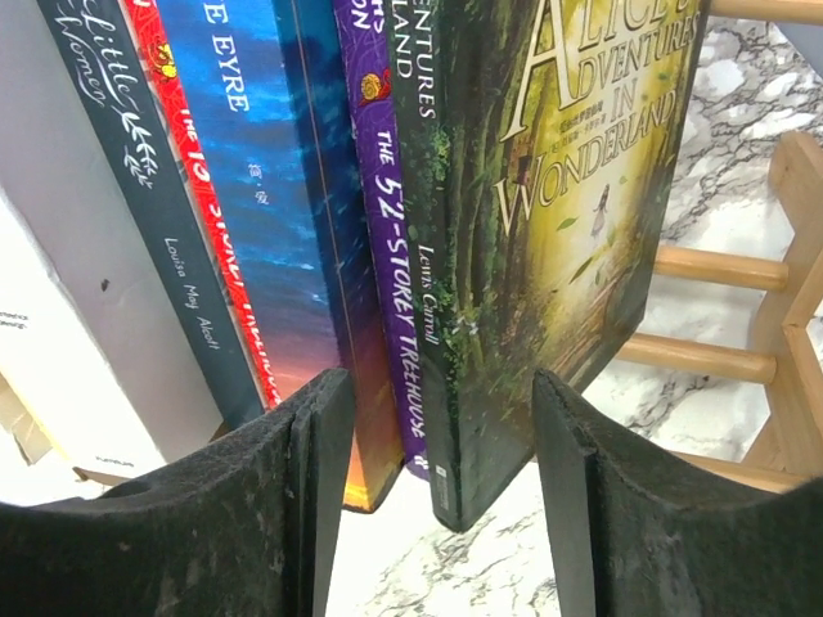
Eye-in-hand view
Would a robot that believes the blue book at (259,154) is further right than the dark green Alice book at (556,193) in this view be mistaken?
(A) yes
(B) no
(A) yes
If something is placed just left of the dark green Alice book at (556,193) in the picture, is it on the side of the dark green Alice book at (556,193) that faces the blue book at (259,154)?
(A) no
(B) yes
(B) yes
